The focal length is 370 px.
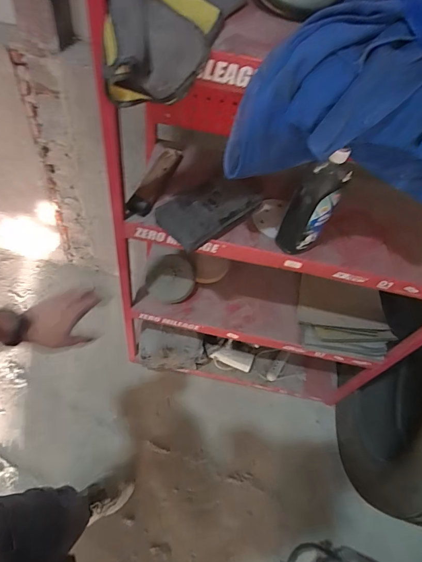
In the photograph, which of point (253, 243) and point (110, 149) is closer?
point (110, 149)

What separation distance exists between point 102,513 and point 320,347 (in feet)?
2.581

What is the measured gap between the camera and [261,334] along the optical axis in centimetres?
108.4

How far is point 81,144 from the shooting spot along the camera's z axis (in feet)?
3.410

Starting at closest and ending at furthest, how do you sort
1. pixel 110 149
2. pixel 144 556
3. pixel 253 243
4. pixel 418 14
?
pixel 418 14
pixel 110 149
pixel 253 243
pixel 144 556

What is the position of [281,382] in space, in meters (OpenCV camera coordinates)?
(0.253, 0.364, 1.386)

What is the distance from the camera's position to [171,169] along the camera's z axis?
850 mm

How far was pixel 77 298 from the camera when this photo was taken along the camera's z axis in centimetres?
61.7

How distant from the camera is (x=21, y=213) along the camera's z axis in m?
1.314

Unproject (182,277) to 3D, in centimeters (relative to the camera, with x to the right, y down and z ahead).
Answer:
(-8.4, -1.4, 105.6)

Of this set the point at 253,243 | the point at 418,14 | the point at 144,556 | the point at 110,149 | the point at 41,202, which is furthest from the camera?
the point at 41,202

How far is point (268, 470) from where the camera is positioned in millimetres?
1263

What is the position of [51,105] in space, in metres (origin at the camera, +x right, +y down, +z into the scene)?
(-0.431, -0.475, 0.960)

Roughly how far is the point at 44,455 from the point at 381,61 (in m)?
1.336

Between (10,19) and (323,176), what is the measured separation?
80.9cm

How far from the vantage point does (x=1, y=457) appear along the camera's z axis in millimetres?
1171

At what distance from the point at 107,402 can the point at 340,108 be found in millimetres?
1178

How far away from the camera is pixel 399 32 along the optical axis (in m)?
0.484

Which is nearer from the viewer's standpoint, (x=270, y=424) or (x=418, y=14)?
(x=418, y=14)

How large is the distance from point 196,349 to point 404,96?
954 millimetres

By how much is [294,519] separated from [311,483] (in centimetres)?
11.9

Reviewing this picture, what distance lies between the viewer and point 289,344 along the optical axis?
108.4cm
